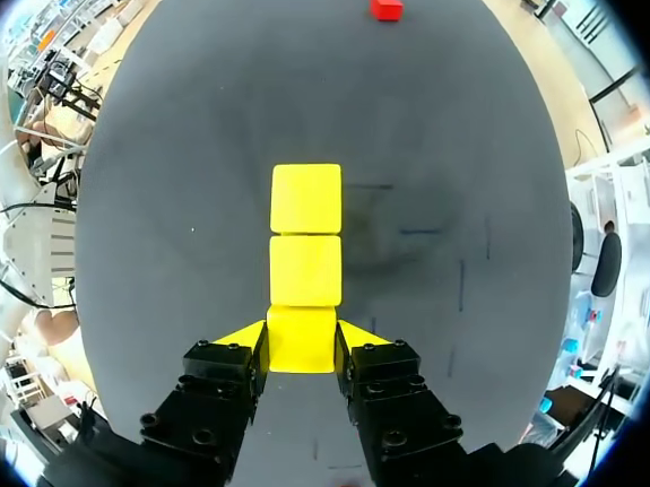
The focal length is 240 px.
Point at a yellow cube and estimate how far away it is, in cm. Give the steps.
Location: (306, 189)
Opposite edges: (271, 198), (340, 198)
Apparent size = 340 - 271 = 69 px
Actual size: about 3.0 cm
Distance = focal length * actual size / apparent size = 240 * 3.0 / 69 = 10.4 cm
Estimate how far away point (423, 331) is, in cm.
17.8
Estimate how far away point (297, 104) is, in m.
0.195
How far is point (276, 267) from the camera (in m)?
0.103
